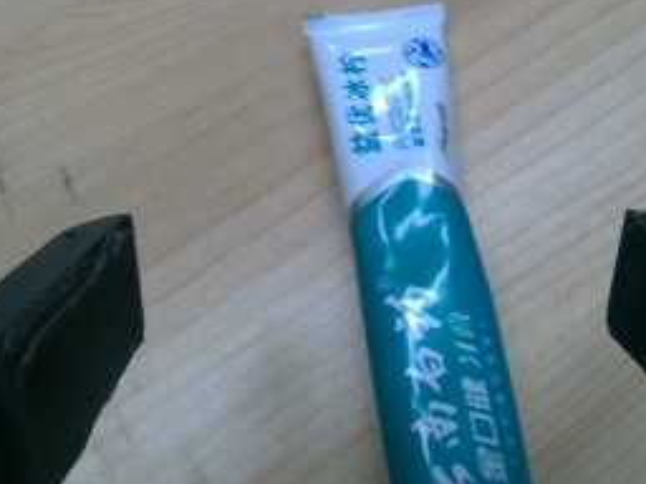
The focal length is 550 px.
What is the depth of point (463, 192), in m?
0.16
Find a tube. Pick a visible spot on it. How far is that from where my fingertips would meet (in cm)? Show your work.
Where the fingertips would meet: pixel (364, 243), depth ~ 11.4 cm
Tube: pixel (422, 283), depth ~ 13.4 cm
Forward = object depth - fingertip depth = 13.4 - 11.4 = 2.0 cm
Right of the fingertips ~ 1.6 cm
Down from the fingertips ~ 1.1 cm
Distance = sqrt(forward**2 + right**2 + down**2) = sqrt(2.0**2 + 1.6**2 + 1.1**2) = 2.8 cm
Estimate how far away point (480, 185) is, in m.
0.16
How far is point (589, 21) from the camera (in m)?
0.18
